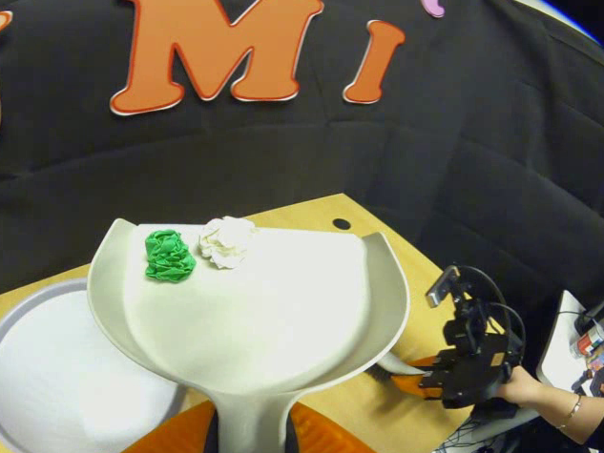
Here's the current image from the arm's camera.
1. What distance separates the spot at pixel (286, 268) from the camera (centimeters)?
19.2
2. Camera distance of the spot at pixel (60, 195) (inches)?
13.2
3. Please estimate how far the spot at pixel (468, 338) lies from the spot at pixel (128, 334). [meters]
0.321
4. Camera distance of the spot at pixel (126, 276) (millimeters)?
163
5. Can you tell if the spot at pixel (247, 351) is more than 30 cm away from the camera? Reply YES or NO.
NO
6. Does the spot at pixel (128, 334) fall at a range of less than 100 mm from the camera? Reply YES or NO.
NO
